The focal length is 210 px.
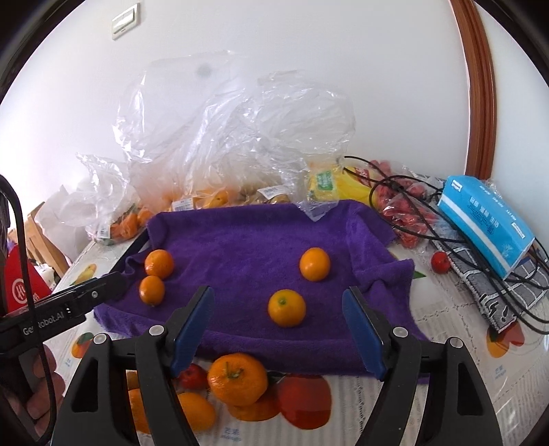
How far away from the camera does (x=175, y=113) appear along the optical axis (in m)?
0.22

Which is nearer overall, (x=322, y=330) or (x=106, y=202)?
(x=322, y=330)

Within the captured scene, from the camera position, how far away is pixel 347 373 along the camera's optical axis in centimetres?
13.3

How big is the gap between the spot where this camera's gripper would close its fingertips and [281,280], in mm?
98

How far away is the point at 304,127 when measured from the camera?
0.23m

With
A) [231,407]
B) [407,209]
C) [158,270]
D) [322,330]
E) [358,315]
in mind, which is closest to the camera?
[358,315]

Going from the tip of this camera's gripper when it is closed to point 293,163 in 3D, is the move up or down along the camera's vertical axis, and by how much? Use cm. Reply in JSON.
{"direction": "up", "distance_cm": 10.6}

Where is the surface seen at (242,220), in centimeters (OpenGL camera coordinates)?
(-5.5, 2.0, -31.5)

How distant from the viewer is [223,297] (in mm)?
216

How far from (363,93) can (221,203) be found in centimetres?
33.7

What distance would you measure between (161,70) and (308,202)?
27.4 centimetres

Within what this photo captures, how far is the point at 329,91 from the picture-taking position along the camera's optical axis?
15.2cm

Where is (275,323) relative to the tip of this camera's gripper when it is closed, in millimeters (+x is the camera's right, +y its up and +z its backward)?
(-4, -47, -55)

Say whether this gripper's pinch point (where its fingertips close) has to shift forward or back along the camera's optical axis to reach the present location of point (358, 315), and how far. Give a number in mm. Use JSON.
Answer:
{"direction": "back", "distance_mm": 42}

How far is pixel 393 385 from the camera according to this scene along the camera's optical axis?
1.78 inches

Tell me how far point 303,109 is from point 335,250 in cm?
17.1

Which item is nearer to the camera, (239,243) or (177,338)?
(177,338)

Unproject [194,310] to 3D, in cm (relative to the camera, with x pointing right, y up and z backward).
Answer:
(-3.8, -3.4, -8.5)

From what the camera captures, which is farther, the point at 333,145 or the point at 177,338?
the point at 333,145

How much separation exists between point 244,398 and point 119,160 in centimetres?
57.0

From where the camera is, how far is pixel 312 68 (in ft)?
0.98

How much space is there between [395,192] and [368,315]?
0.26 m

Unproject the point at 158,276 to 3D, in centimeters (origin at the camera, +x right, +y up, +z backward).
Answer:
(-15.2, -5.4, -23.3)

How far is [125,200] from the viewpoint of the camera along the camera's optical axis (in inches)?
9.70

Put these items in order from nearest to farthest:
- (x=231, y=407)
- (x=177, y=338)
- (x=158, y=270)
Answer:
(x=177, y=338) < (x=231, y=407) < (x=158, y=270)

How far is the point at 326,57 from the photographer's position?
11.11 inches

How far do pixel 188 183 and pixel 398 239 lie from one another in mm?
319
